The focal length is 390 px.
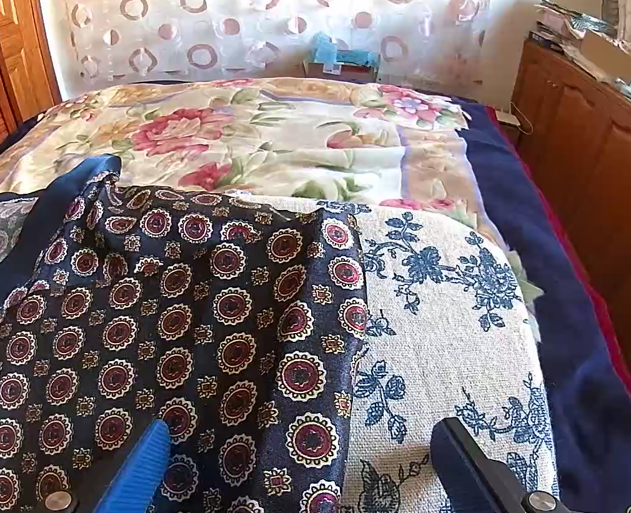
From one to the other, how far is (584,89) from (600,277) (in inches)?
26.85

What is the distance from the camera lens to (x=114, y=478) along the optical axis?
66 millimetres

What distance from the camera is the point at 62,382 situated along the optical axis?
113 millimetres

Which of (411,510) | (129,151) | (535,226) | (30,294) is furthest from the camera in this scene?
(129,151)

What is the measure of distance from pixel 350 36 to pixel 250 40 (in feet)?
1.491

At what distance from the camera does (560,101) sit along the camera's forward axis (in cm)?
122.1

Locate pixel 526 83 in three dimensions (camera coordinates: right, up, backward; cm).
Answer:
(96.9, 84.7, -147.5)

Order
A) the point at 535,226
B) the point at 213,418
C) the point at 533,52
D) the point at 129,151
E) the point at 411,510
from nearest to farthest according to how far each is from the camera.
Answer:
the point at 411,510
the point at 213,418
the point at 535,226
the point at 129,151
the point at 533,52

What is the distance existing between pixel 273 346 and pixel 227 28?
186.2 centimetres

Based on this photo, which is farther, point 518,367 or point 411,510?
point 518,367

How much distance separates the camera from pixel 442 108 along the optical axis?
1.028m

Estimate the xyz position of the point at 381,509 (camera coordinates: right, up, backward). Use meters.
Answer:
(0.019, -0.068, -0.088)

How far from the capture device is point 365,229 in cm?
16.8

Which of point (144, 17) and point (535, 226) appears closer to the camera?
point (535, 226)

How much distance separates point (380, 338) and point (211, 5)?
6.177 ft

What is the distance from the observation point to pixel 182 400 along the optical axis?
0.371 feet

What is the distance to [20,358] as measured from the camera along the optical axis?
11.8 centimetres

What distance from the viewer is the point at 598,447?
334 millimetres

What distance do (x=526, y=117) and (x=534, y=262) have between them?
1.314 m

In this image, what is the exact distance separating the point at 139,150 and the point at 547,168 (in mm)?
1454

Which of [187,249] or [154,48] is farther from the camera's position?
[154,48]

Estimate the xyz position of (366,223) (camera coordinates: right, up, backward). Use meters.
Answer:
(0.023, 0.015, -0.171)

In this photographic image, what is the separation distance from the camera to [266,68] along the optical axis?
1691 mm
